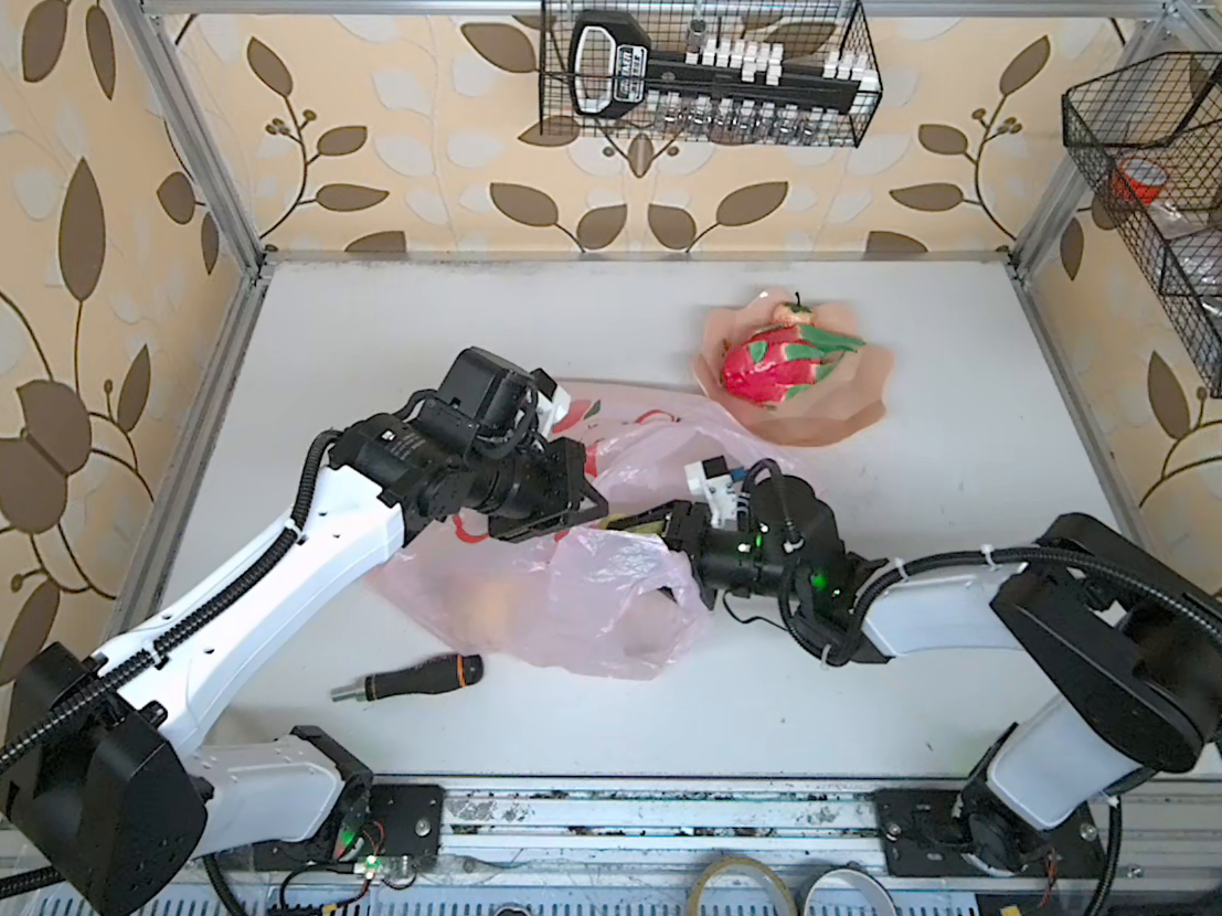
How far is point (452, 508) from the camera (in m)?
0.58
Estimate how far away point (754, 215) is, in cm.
120.7
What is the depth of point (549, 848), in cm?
74.7
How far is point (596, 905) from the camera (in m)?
0.72
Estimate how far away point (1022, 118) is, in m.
1.07
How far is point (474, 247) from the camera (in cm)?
126.1
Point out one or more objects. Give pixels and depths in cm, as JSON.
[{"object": "grey tape roll", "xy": [888, 912], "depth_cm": 71.5}, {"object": "black socket set holder", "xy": [617, 68], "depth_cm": 85.6}, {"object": "black orange screwdriver", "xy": [458, 670], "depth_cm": 81.9}, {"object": "clear tape roll", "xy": [786, 894], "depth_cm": 68.4}, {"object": "red-capped plastic bottle", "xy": [1213, 221], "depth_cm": 84.0}]
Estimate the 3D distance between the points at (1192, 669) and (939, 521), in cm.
50.1
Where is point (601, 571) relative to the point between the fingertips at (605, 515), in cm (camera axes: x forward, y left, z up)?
-5.4, 0.5, -3.6
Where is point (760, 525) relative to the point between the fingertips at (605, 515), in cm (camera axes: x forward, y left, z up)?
-6.4, -13.1, 0.5
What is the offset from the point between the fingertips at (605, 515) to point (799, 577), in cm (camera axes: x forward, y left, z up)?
-6.2, -16.5, -4.0
